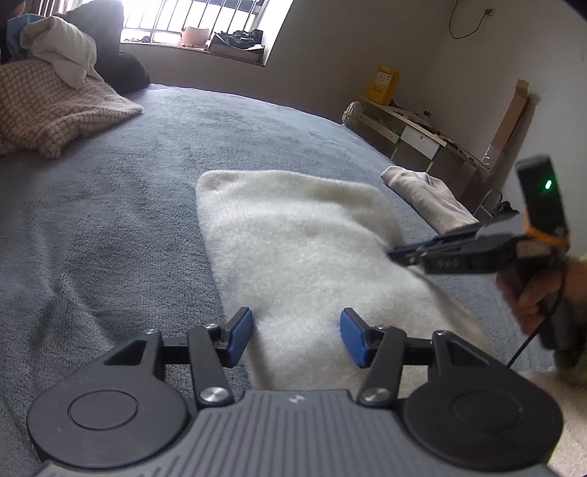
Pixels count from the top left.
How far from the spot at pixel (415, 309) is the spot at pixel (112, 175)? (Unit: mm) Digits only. 356
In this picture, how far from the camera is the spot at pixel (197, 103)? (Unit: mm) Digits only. 654
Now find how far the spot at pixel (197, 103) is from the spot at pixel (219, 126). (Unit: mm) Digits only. 218
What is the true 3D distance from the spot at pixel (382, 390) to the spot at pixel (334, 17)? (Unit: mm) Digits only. 1999
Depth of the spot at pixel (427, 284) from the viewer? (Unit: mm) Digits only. 230
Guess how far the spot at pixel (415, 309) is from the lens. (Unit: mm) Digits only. 192
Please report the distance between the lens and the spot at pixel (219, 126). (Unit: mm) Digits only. 534
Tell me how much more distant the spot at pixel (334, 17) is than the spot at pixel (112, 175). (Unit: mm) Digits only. 1014
